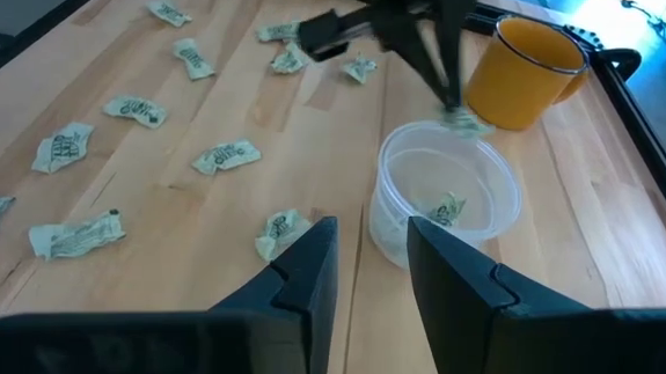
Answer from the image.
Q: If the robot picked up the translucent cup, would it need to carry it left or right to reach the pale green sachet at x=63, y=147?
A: left
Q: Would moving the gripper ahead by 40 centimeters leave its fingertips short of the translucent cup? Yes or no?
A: no
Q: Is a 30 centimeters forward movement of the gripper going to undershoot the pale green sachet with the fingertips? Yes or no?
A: no
